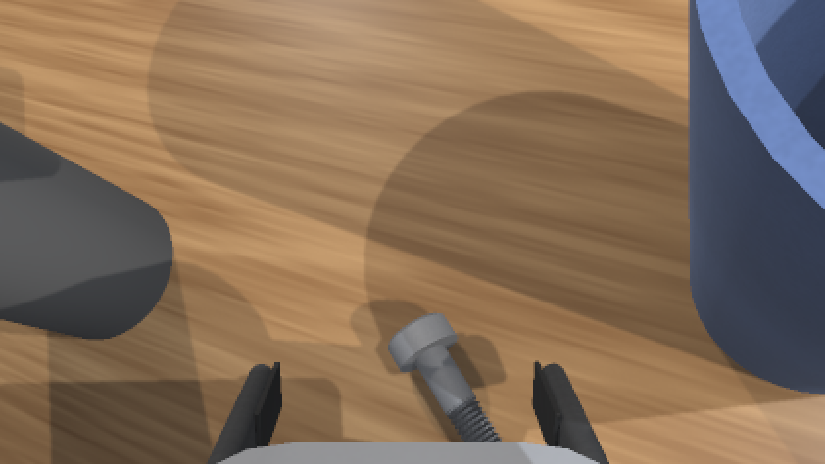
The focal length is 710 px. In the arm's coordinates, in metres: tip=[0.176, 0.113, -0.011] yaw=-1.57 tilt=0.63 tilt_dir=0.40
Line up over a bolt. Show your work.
Bolt: at (441, 374)
Spot straight below the gripper: (431, 392)
Offset right in the picture ≈ 0.005 m
Offset up in the picture ≈ 0.003 m
Picture right, in the arm's axes = (cos(yaw), sin(yaw)) = (cos(-1.57), sin(-1.57)) = (0.001, -1.000)
Picture up, in the arm's axes = (-sin(yaw), cos(yaw)) = (1.000, 0.001)
Move = offset right × picture right + offset up × picture up = 0.005 × (0.001, -1.000) + 0.003 × (1.000, 0.001) = (0.003, -0.005) m
Goal = tip + move = (0.176, 0.113) + (0.003, -0.005) = (0.179, 0.108) m
Distance to move = √(0.003² + (-0.005)²) = 0.006 m
Already lined up (within 0.02 m)? 0.006 < 0.02, so yes
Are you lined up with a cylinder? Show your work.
Cylinder: at (18, 228)
Spot straight below the gripper: (431, 392)
Offset right in the picture ≈ -0.074 m
Offset up in the picture ≈ 0.031 m
Picture right, in the arm's axes = (cos(yaw), sin(yaw)) = (cos(-1.57), sin(-1.57)) = (0.001, -1.000)
Picture up, in the arm's axes = (-sin(yaw), cos(yaw)) = (1.000, 0.001)
Move = offset right × picture right + offset up × picture up = -0.074 × (0.001, -1.000) + 0.031 × (1.000, 0.001) = (0.031, 0.074) m
Goal = tip + move = (0.176, 0.113) + (0.031, 0.074) = (0.207, 0.187) m
Distance to move = √(0.031² + 0.074²) = 0.080 m
Lined up (within 0.02 m)? 0.080 ≥ 0.02, so no
